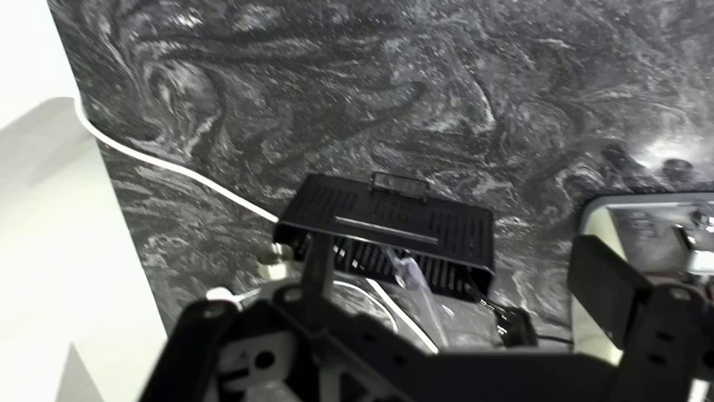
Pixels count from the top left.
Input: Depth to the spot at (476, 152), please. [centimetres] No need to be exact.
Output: That's 52 centimetres.
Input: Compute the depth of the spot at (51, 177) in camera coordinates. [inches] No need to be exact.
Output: The depth is 28 inches.
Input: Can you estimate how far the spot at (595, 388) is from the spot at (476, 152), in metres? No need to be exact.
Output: 0.46 metres or so.
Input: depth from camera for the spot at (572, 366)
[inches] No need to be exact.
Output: Depth: 4 inches.
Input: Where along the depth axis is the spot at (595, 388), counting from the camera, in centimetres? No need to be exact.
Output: Roughly 8 centimetres from the viewpoint.
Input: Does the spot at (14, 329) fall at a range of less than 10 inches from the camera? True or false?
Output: False
